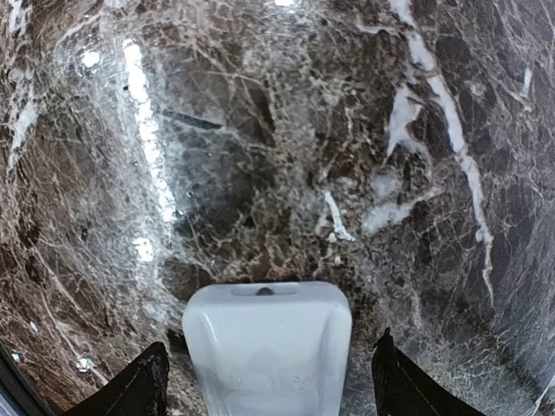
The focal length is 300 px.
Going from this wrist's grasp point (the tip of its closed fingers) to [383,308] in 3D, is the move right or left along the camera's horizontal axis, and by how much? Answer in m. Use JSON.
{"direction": "right", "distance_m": 0.039}

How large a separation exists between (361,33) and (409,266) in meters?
0.073

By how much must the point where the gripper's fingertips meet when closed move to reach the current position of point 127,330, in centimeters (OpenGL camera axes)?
(-5.4, 0.6, -0.4)

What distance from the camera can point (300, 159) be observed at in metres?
0.079

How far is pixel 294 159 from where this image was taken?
79 mm

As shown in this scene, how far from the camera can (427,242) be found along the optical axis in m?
0.086

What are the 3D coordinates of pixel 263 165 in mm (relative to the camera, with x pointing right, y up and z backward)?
(-2, 12, -80)

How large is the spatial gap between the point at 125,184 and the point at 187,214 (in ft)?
0.071

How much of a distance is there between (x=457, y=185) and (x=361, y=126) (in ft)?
0.124

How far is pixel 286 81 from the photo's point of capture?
7.4cm

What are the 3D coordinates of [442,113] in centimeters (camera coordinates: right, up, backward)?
(5.1, 2.8, -7.5)

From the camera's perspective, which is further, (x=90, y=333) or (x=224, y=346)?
(x=90, y=333)

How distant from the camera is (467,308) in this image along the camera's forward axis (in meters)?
0.094

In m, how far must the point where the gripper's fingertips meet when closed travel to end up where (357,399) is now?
0.051

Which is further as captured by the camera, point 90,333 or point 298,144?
point 90,333

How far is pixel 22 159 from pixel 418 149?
0.131 m

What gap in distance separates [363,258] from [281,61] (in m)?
0.062

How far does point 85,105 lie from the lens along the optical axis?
7.5 cm

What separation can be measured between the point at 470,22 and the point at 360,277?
91 mm

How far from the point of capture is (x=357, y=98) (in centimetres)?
7.4

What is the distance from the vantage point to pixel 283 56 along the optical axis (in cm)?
7.2

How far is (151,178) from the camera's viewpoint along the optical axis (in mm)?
81

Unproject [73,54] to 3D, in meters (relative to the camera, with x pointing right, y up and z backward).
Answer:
(-0.061, 0.048, -0.070)

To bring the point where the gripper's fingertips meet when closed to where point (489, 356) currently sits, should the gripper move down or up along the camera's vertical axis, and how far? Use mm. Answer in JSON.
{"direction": "down", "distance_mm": 19}
